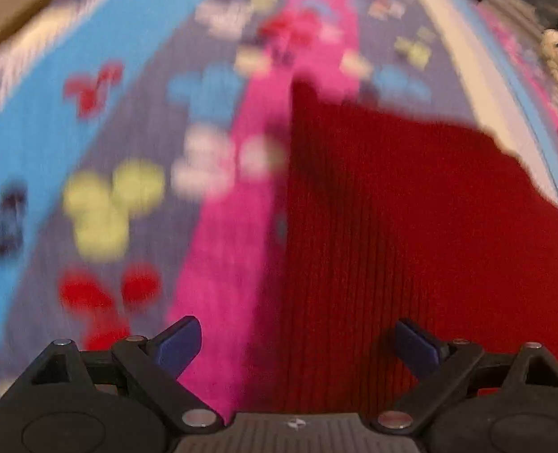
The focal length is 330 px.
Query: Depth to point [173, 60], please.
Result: 27.6 cm
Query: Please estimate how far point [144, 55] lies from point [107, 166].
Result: 13.6 cm
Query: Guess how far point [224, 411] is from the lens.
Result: 16.3 cm
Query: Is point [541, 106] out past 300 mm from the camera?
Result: yes
